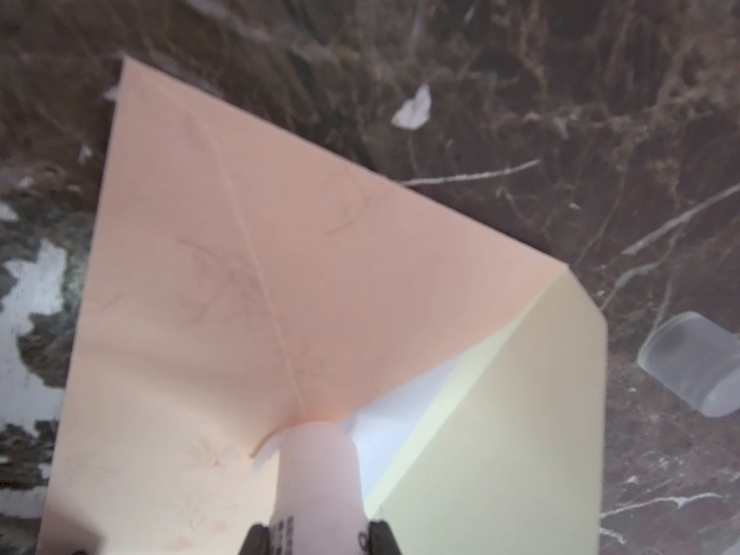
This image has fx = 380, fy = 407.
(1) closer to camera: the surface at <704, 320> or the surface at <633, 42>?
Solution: the surface at <633, 42>
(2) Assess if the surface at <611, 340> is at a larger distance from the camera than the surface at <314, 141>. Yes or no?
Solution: yes
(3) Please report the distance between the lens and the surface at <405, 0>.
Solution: 70 mm
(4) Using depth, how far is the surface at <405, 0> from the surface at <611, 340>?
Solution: 130 mm
